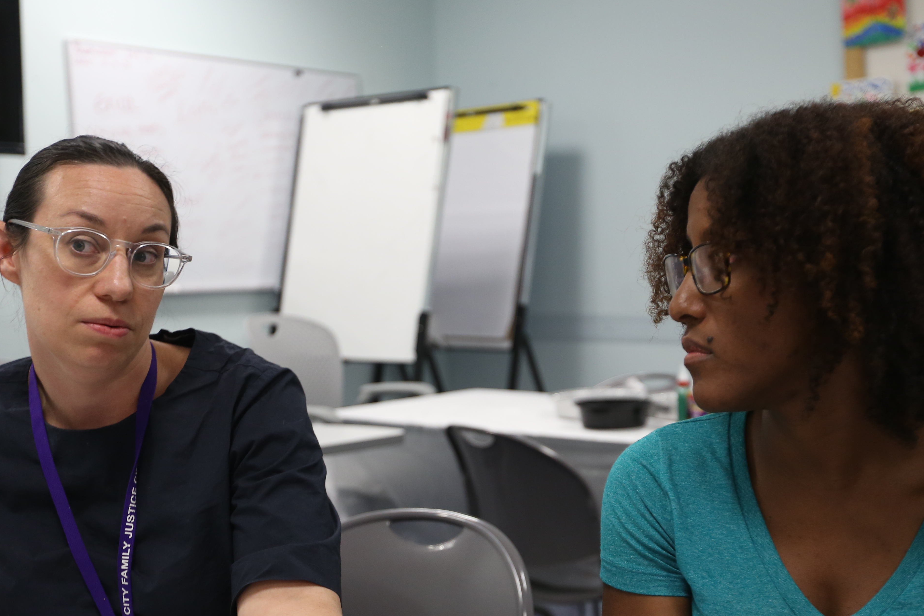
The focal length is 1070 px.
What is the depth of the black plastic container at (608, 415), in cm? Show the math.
Opposite edges: (576, 405), (649, 403)
Physical size ≈ 20.2 cm
Size in pixels = √((649 − 576)² + (405 − 403)²) = 73 px
Distance from the camera = focal length × physical size ÷ size in pixels = 1070 × 20.2 ÷ 73 = 296.1 cm
